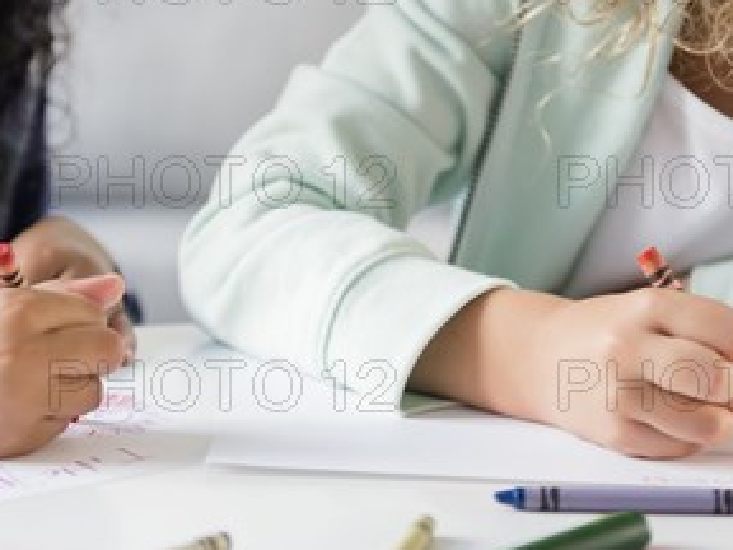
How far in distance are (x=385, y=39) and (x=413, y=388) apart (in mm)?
274

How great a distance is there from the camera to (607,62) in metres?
1.09

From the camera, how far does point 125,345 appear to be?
0.88 meters

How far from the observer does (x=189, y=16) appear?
1606 mm

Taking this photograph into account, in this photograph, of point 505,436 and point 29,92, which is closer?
point 505,436

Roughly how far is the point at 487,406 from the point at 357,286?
0.10m

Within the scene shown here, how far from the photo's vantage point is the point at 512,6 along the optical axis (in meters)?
1.08

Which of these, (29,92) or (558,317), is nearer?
(558,317)

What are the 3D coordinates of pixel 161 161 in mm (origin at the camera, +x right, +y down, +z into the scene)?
(-185, -102, 1617)

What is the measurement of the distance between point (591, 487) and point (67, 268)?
449 mm

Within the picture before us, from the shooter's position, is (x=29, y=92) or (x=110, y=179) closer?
(x=29, y=92)

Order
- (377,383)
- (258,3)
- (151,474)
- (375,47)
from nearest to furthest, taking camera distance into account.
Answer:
1. (151,474)
2. (377,383)
3. (375,47)
4. (258,3)

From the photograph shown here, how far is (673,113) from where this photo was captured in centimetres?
113

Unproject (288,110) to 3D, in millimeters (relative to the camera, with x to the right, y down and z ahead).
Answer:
(-45, -95, 1045)

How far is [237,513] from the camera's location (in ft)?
2.23

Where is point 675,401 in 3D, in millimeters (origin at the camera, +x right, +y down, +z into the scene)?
(134, 54, 785)

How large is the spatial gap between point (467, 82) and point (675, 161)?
153mm

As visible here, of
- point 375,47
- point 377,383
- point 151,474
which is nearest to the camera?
point 151,474

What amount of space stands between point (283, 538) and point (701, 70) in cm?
59

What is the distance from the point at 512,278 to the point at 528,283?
0.03 feet

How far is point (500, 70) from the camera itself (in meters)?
1.10

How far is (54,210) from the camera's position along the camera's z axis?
1641 mm

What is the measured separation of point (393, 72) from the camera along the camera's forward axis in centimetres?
105
